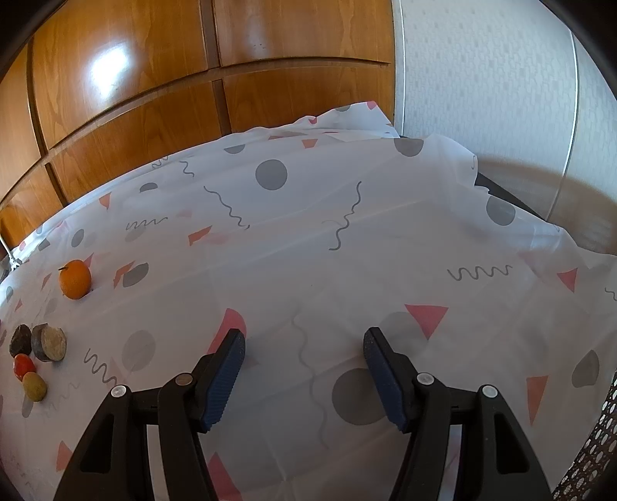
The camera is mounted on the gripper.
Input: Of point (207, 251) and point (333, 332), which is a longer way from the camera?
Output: point (207, 251)
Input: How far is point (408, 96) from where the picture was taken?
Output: 38.5cm
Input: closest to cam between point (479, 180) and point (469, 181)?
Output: point (469, 181)
